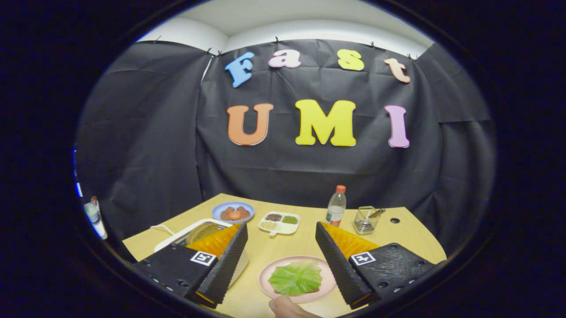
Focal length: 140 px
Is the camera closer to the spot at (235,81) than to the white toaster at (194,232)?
no

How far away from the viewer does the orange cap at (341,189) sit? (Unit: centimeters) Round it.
Approximately 44 cm.

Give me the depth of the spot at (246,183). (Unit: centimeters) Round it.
The camera is 89 cm from the spot at (246,183).

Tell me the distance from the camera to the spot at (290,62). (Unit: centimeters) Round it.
The camera is 76 cm from the spot at (290,62).

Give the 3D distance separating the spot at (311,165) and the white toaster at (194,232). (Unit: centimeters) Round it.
It's about 71 cm.

